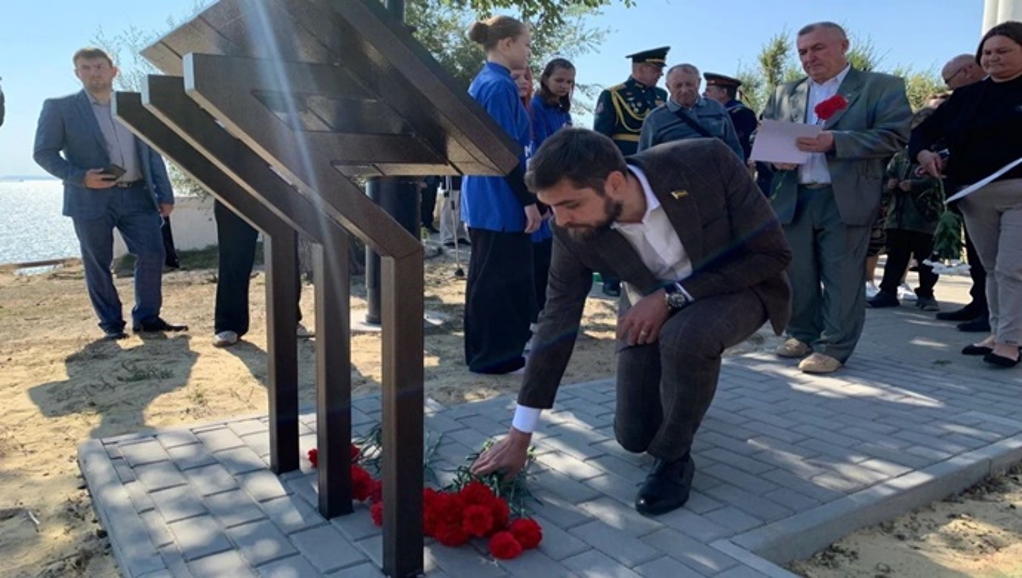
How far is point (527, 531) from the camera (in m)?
2.412
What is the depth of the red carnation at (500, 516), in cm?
248.0
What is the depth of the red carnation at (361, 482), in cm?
273.6
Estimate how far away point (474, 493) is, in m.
2.496
